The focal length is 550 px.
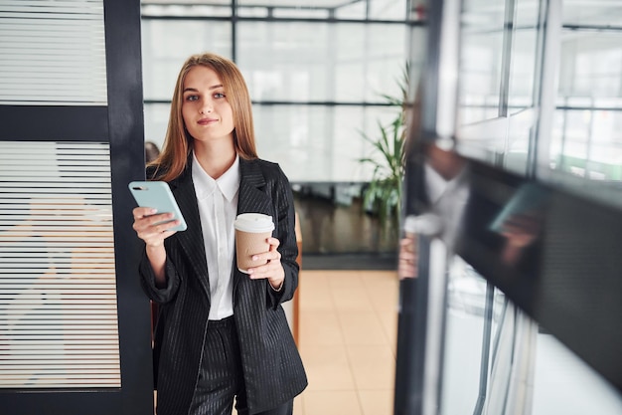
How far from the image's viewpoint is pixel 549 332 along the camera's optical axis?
30cm

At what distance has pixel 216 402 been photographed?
5.08 ft

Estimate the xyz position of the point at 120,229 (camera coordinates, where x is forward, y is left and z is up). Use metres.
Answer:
(1.50, 0.52, -0.06)

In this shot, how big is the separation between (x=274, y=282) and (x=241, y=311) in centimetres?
13

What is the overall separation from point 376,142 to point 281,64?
116 centimetres

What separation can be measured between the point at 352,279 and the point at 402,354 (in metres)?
4.44

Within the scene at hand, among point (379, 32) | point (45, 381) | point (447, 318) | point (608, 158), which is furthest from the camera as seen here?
point (379, 32)

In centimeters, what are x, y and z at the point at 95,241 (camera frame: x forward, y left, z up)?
(152, 60, -9)

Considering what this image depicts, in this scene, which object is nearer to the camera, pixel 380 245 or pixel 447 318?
pixel 447 318

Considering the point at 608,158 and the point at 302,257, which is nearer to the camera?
the point at 608,158

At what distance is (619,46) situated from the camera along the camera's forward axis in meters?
0.38

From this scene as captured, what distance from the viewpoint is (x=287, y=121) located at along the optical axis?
5.25 m

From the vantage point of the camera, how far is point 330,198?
5.39 meters

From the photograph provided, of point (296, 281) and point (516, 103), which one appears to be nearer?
point (516, 103)

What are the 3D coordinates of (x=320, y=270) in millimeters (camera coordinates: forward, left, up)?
(5387, -93, -614)

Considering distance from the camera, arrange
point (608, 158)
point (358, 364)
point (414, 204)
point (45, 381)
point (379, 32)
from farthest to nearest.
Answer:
point (379, 32)
point (358, 364)
point (45, 381)
point (414, 204)
point (608, 158)

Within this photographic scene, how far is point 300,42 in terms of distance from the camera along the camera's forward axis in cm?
519

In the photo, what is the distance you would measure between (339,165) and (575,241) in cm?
508

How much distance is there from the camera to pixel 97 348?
5.22ft

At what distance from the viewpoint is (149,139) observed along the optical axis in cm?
522

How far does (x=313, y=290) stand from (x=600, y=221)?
4600 mm

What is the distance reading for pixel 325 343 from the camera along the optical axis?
12.3ft

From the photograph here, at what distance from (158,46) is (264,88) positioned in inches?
41.1
